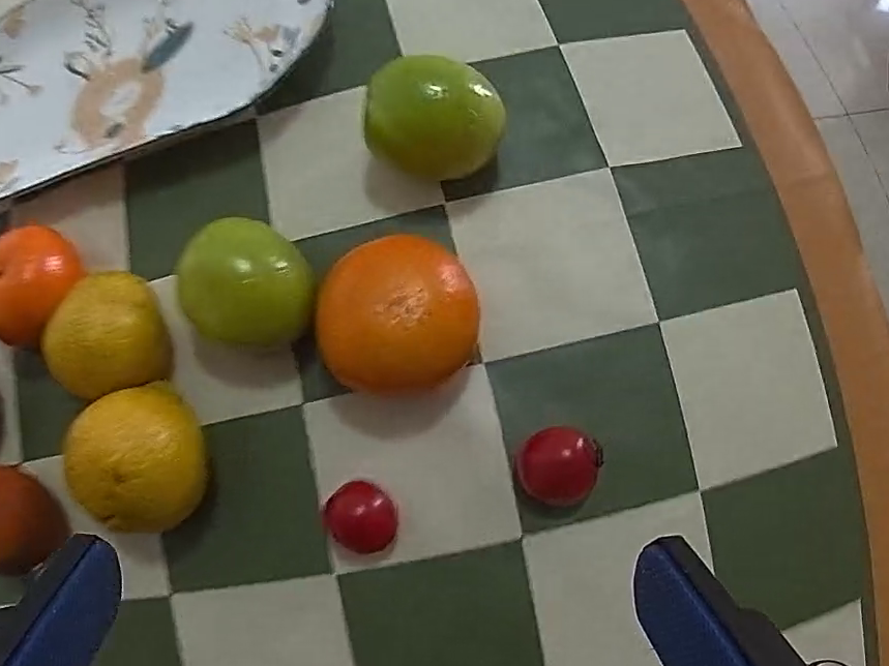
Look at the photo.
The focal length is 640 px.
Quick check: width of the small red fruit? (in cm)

3.1 centimeters

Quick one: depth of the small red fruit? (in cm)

24.1 centimeters

